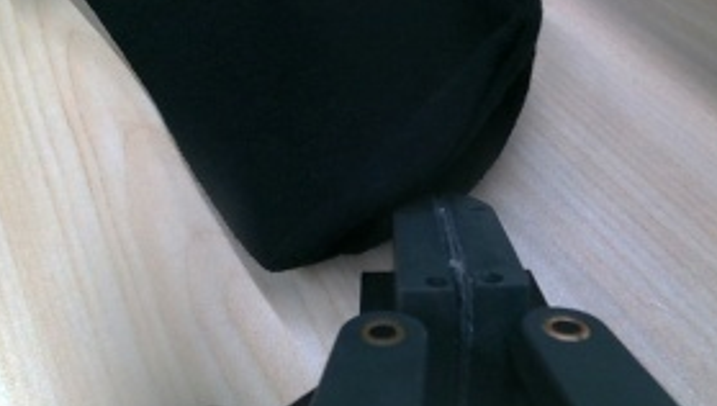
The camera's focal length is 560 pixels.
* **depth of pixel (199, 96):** 0.13 meters
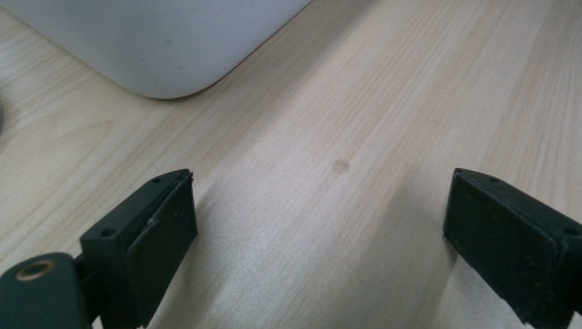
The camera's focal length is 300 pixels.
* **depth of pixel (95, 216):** 0.10 meters
